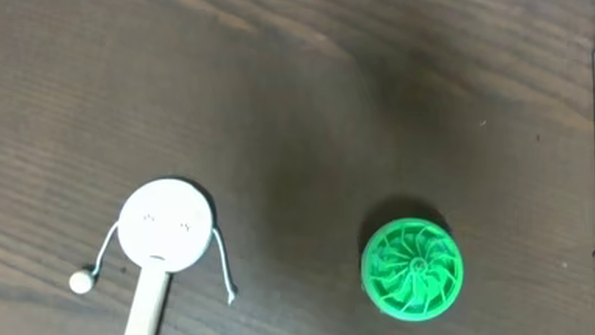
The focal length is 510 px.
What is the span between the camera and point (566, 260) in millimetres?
278

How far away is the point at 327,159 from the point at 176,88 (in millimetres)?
99

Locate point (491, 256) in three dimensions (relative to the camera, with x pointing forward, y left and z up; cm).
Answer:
(27.9, -10.9, -5.0)

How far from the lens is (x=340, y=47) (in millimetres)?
311

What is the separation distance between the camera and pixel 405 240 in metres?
0.255

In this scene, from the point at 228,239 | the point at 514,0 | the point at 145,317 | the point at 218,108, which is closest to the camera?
the point at 145,317

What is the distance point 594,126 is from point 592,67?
39 millimetres

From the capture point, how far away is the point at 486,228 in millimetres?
283

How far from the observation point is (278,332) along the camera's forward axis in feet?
0.876

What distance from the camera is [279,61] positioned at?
1.013ft

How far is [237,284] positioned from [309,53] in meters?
0.143

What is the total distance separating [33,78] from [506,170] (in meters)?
0.284

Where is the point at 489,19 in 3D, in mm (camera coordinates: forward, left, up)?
(317, -121, 92)

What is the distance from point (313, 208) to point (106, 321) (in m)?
0.127

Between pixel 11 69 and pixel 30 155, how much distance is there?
5.6cm

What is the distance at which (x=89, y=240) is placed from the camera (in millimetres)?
279

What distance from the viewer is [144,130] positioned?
297 millimetres

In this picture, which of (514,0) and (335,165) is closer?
(335,165)

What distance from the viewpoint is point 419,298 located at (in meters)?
0.247

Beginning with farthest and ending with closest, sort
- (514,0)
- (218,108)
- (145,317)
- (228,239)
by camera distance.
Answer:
1. (514,0)
2. (218,108)
3. (228,239)
4. (145,317)

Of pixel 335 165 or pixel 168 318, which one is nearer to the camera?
pixel 168 318

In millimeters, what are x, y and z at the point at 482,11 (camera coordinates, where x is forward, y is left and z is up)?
(319, -116, 98)
